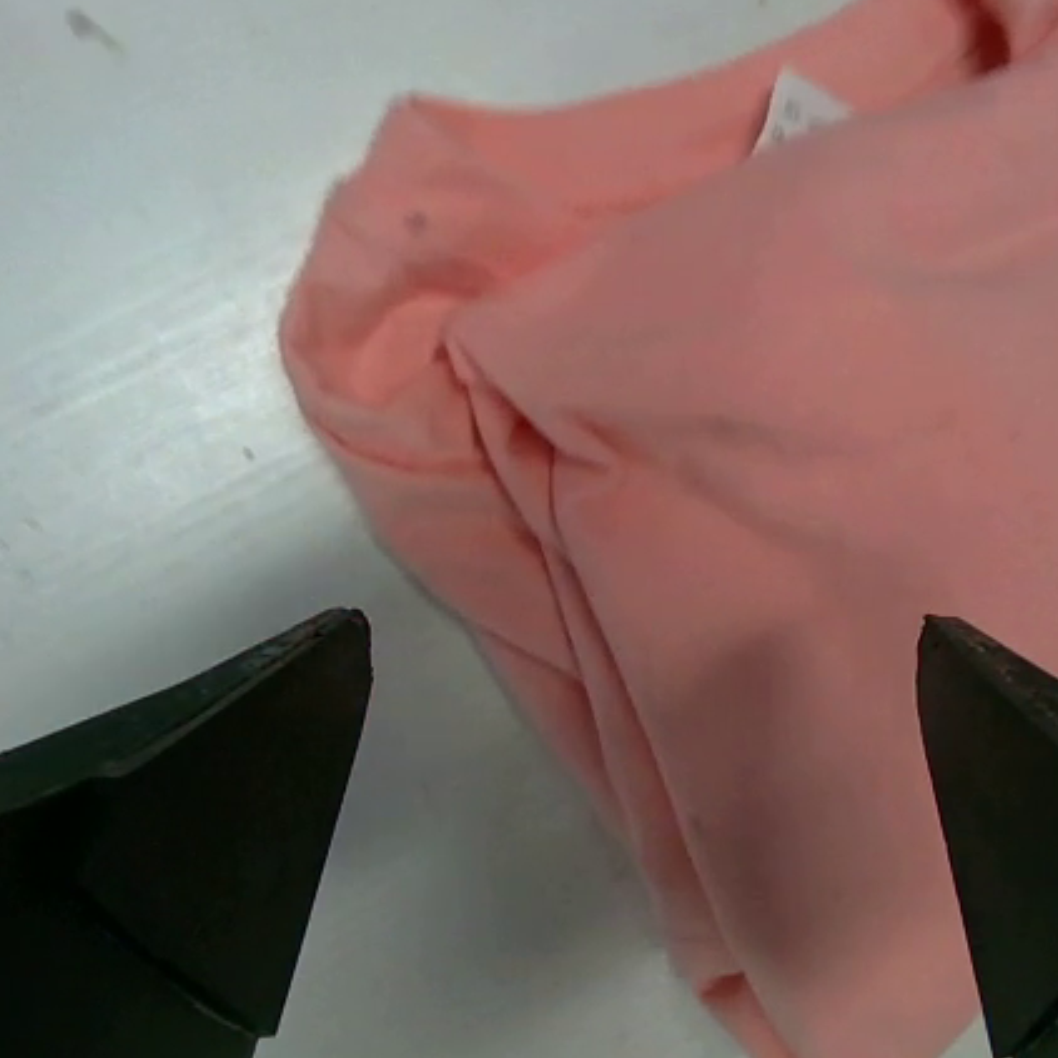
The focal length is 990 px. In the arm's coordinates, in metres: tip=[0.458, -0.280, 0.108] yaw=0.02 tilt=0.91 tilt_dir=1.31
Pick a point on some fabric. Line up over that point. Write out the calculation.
Fabric: pixel (700, 414)
Where the gripper would land: (545, 595)
Offset right in the image: about 0.027 m
Offset up in the image: about 0.038 m
Image right, in the arm's axes = (cos(yaw), sin(yaw)) = (cos(0.02), sin(0.02)) = (1.000, 0.020)
Image up, in the arm's axes = (-sin(yaw), cos(yaw)) = (-0.020, 1.000)
Move = offset right * image right + offset up * image up = 0.027 * (1.000, 0.020) + 0.038 * (-0.020, 1.000) = (0.026, 0.039) m
New position = tip + move = (0.458, -0.280) + (0.026, 0.039) = (0.484, -0.241) m
Distance to move = sqrt(0.026^2 + 0.039^2) = 0.047 m
Lined up before moving (within 0.02 m)? 0.047 >= 0.02, so no
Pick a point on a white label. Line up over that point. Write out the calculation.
White label: pixel (801, 109)
Where the gripper would land: (545, 595)
Offset right in the image: about 0.066 m
Offset up in the image: about 0.119 m
Image right, in the arm's axes = (cos(yaw), sin(yaw)) = (cos(0.02), sin(0.02)) = (1.000, 0.020)
Image up, in the arm's axes = (-sin(yaw), cos(yaw)) = (-0.020, 1.000)
Move = offset right * image right + offset up * image up = 0.066 * (1.000, 0.020) + 0.119 * (-0.020, 1.000) = (0.064, 0.120) m
New position = tip + move = (0.458, -0.280) + (0.064, 0.120) = (0.522, -0.160) m
Distance to move = sqrt(0.064^2 + 0.120^2) = 0.136 m
Lined up before moving (within 0.02 m)? 0.136 >= 0.02, so no
